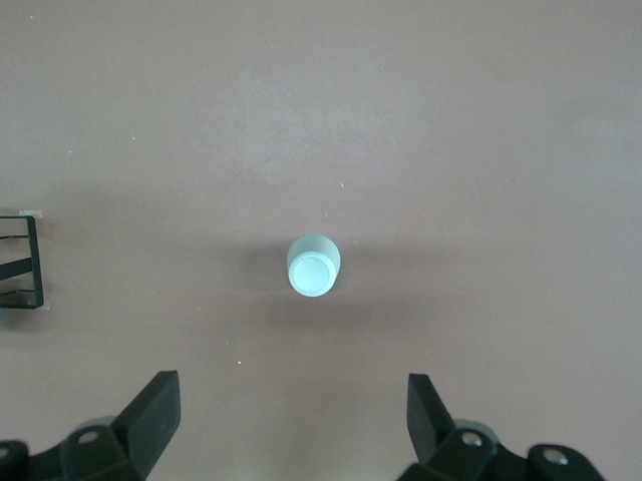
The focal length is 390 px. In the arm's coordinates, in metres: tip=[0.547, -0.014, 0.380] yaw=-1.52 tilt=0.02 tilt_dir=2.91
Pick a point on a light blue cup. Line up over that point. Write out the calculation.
Light blue cup: pixel (313, 255)
Where the gripper would land: (313, 259)
Offset right in the image ≈ 0.000 m
Offset up in the image ≈ 0.006 m
Image right, in the arm's axes = (cos(yaw), sin(yaw)) = (cos(-1.52), sin(-1.52)) = (0.051, -0.999)
Image up, in the arm's axes = (-sin(yaw), cos(yaw)) = (0.999, 0.051)
Move = offset right × image right + offset up × image up = 0.000 × (0.051, -0.999) + 0.006 × (0.999, 0.051) = (0.006, 0.000) m
Goal = tip + move = (0.547, -0.014) + (0.006, 0.000) = (0.553, -0.014) m
Distance to move = √(0.006² + 0.000²) = 0.006 m
Lined up to begin with (within 0.02 m)? 0.006 < 0.02, so yes
